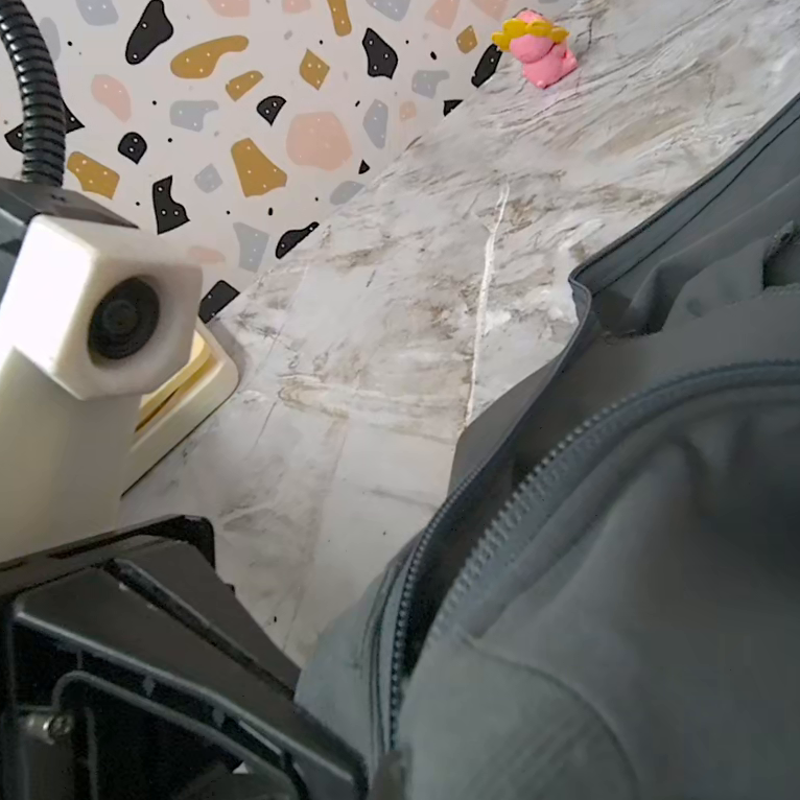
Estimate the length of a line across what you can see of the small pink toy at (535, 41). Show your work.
Actual size ≈ 5.9 cm
Opposite edges: (513, 18), (567, 75)
Apparent size = sqrt((567 - 513)^2 + (75 - 18)^2) = 79 px
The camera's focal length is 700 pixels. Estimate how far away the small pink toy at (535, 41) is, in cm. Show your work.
Distance = focal length * actual size / apparent size = 700 * 5.9 / 79 = 52.3 cm
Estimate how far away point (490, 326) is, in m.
0.411
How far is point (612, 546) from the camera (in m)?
0.100
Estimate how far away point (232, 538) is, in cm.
40.3
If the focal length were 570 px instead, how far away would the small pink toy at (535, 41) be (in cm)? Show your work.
Distance = focal length * actual size / apparent size = 570 * 5.9 / 79 = 42.6 cm
